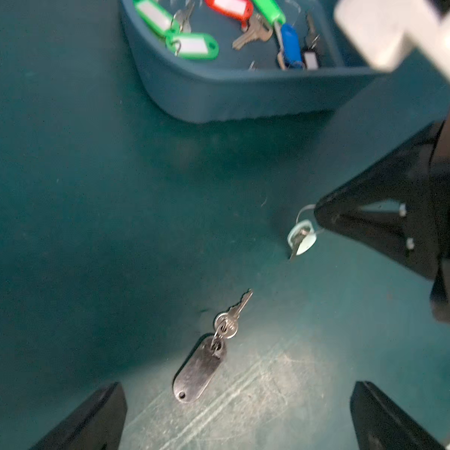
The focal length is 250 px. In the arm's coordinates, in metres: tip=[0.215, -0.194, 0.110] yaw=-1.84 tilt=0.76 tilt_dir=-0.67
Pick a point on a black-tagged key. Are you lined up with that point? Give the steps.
Black-tagged key: pixel (200, 368)
Going straight down, the gripper lands at: (192, 342)
Error right in the picture ≈ 0.007 m
Error up in the picture ≈ -0.017 m
Picture right, in the arm's axes = (cos(yaw), sin(yaw)) = (cos(-1.84), sin(-1.84)) = (-0.266, -0.964)
Picture up, in the arm's axes = (-sin(yaw), cos(yaw)) = (0.964, -0.266)
Move = error right × picture right + error up × picture up = 0.007 × (-0.266, -0.964) + (-0.017) × (0.964, -0.266) = (-0.018, -0.002) m
New position = tip + move = (0.215, -0.194) + (-0.018, -0.002) = (0.197, -0.196) m
Distance to move = √((-0.018)² + (-0.002)²) = 0.018 m
Lined up (within 0.02 m)? 0.018 < 0.02, so yes
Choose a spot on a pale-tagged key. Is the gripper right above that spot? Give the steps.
Pale-tagged key: pixel (302, 237)
Going straight down, the gripper lands at: (192, 342)
Error right in the picture ≈ 0.086 m
Error up in the picture ≈ 0.075 m
Picture right, in the arm's axes = (cos(yaw), sin(yaw)) = (cos(-1.84), sin(-1.84)) = (-0.266, -0.964)
Picture up, in the arm's axes = (-sin(yaw), cos(yaw)) = (0.964, -0.266)
Move = error right × picture right + error up × picture up = 0.086 × (-0.266, -0.964) + 0.075 × (0.964, -0.266) = (0.049, -0.103) m
New position = tip + move = (0.215, -0.194) + (0.049, -0.103) = (0.264, -0.297) m
Distance to move = √(0.049² + (-0.103)²) = 0.114 m
Lined up (within 0.02 m)? 0.114 ≥ 0.02, so no
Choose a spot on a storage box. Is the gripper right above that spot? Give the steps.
Storage box: pixel (232, 93)
Going straight down, the gripper lands at: (192, 342)
Error right in the picture ≈ 0.012 m
Error up in the picture ≈ 0.156 m
Picture right, in the arm's axes = (cos(yaw), sin(yaw)) = (cos(-1.84), sin(-1.84)) = (-0.266, -0.964)
Picture up, in the arm's axes = (-sin(yaw), cos(yaw)) = (0.964, -0.266)
Move = error right × picture right + error up × picture up = 0.012 × (-0.266, -0.964) + 0.156 × (0.964, -0.266) = (0.147, -0.053) m
New position = tip + move = (0.215, -0.194) + (0.147, -0.053) = (0.362, -0.247) m
Distance to move = √(0.147² + (-0.053)²) = 0.156 m
Lined up (within 0.02 m)? 0.156 ≥ 0.02, so no
